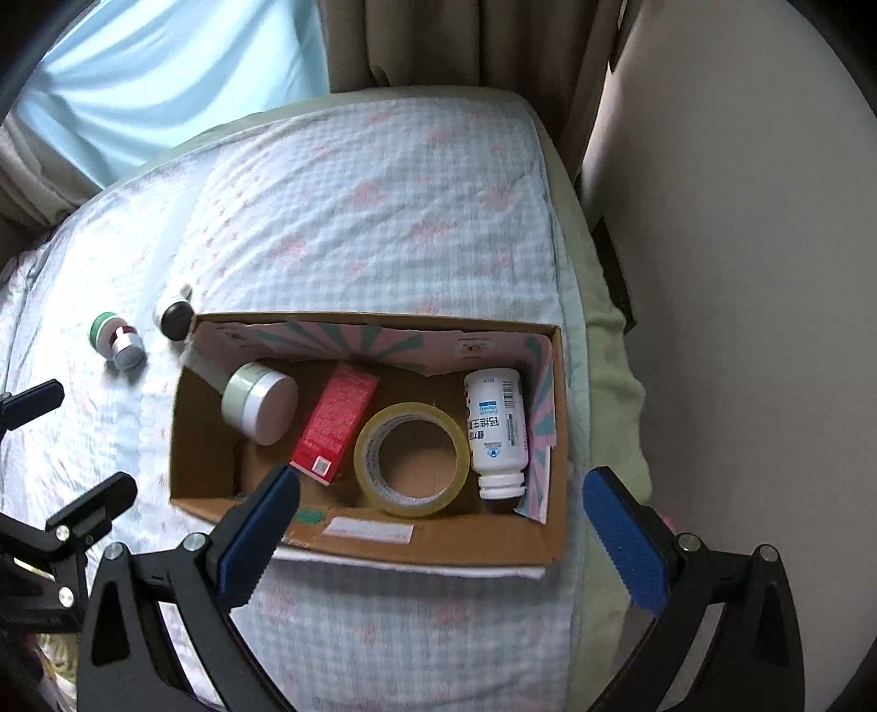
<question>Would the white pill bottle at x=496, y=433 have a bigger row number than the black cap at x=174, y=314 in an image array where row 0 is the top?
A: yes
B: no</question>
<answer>A</answer>
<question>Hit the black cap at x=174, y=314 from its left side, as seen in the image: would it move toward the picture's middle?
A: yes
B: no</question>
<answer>A</answer>
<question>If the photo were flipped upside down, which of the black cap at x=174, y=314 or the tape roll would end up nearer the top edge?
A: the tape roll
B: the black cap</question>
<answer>A</answer>
